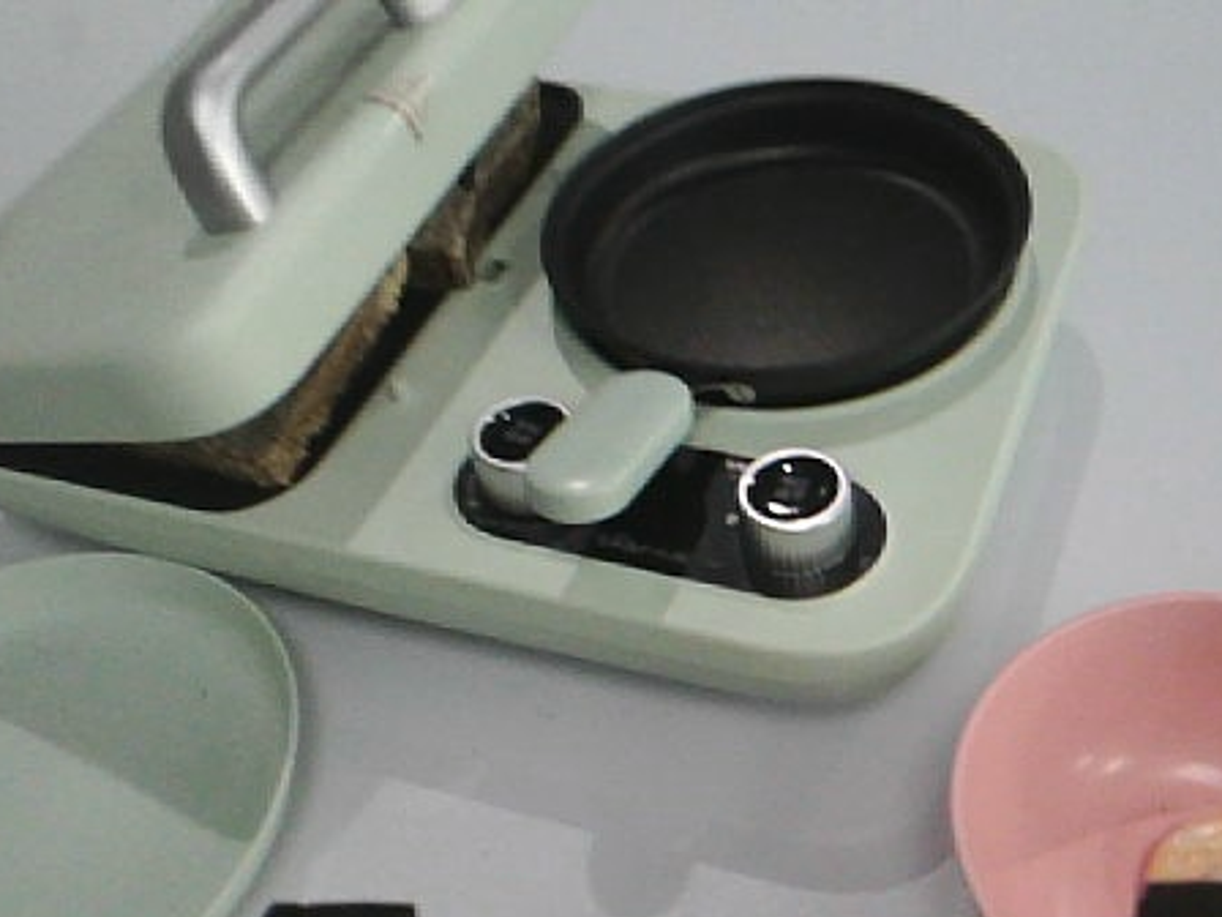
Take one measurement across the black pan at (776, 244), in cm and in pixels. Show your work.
Actual size ~ 15.9 cm
Edge pixels: (544, 242), (1024, 242)
Size in pixels = 1024 - 544 = 480 px
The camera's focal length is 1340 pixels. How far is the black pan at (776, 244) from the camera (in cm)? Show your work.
Distance = focal length * actual size / size in pixels = 1340 * 15.9 / 480 = 44.4 cm
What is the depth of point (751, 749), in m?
0.41
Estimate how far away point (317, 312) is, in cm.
38.2
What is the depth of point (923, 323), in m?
0.43
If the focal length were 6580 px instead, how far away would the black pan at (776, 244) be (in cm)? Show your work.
Distance = focal length * actual size / size in pixels = 6580 * 15.9 / 480 = 218.0 cm
